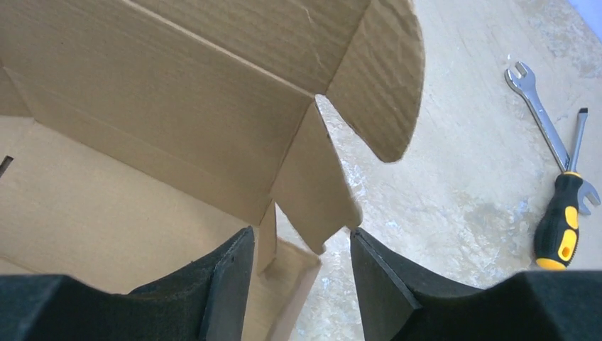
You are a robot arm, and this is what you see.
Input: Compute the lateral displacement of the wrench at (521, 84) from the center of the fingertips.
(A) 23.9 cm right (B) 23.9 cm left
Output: A
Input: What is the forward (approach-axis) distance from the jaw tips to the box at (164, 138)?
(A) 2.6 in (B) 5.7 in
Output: A
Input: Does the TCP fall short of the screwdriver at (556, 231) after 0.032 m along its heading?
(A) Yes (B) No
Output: A
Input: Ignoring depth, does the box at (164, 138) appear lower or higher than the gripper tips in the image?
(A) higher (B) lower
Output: A
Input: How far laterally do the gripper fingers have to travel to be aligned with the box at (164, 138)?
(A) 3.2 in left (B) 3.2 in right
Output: A
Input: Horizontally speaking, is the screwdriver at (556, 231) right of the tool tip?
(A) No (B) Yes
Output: B
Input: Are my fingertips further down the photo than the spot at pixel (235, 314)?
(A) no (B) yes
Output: A
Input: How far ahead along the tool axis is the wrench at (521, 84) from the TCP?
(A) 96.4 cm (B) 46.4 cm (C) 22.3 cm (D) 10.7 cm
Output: C
